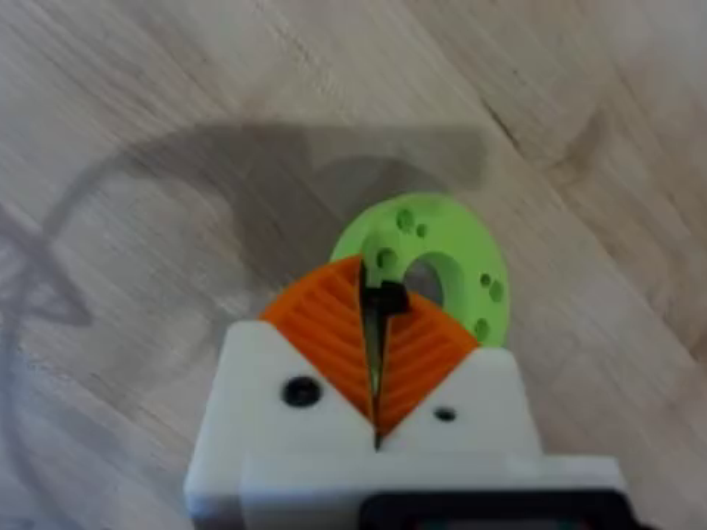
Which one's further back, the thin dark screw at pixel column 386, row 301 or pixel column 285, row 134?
pixel column 285, row 134
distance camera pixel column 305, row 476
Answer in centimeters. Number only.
11.0
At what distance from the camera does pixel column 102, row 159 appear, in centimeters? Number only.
23.1
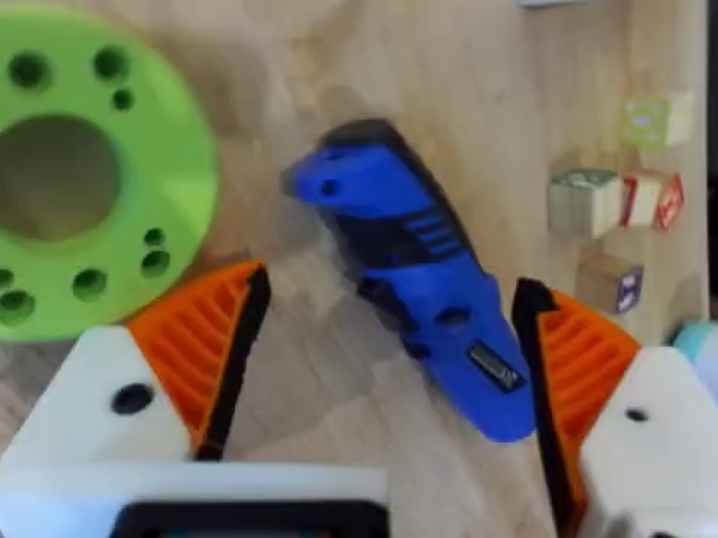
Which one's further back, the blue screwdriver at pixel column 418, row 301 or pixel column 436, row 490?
pixel column 436, row 490
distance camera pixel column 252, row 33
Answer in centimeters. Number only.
18.4
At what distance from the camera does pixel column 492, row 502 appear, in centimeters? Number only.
37.2
